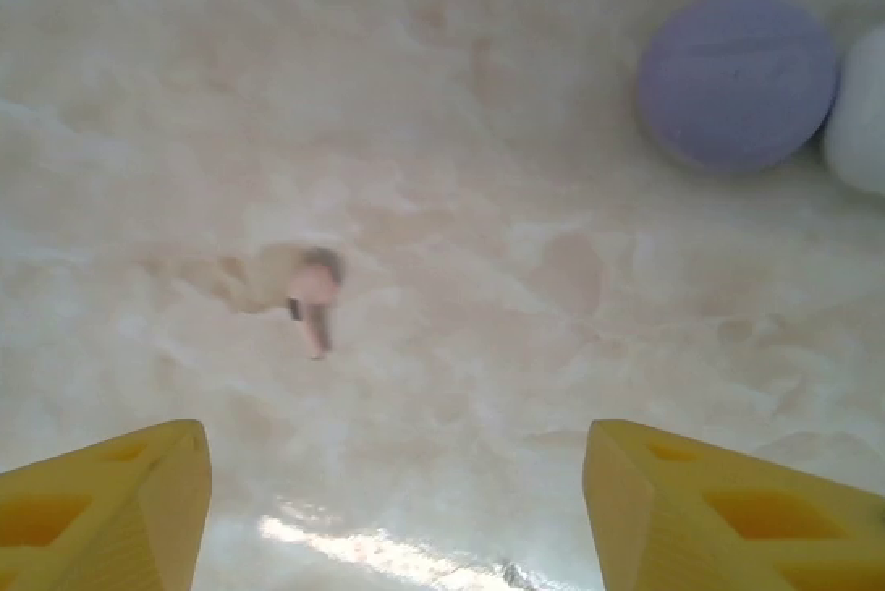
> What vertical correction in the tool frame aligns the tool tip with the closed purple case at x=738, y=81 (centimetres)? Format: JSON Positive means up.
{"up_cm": 3.0}
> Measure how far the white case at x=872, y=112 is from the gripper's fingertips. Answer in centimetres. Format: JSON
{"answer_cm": 14.9}
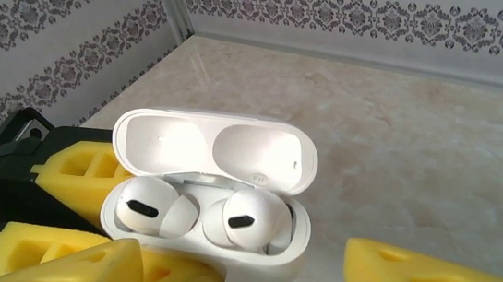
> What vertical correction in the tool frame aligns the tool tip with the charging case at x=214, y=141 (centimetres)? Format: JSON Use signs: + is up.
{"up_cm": 2.1}
